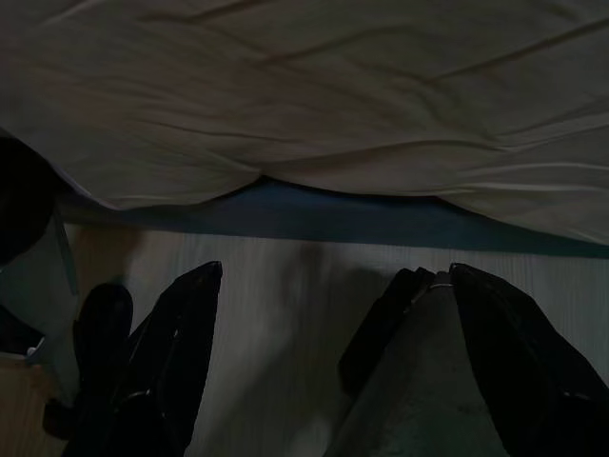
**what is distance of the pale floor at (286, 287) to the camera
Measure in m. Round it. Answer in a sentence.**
The depth at the pale floor at (286, 287) is 0.52 m.

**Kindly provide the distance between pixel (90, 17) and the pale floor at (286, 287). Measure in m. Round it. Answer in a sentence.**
In the real scene, pixel (90, 17) and the pale floor at (286, 287) are separated by 0.43 m, point to point.

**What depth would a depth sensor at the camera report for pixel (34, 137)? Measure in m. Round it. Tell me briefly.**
Looking through the camera, pixel (34, 137) is about 0.19 m away.

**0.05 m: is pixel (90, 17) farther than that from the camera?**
Yes.

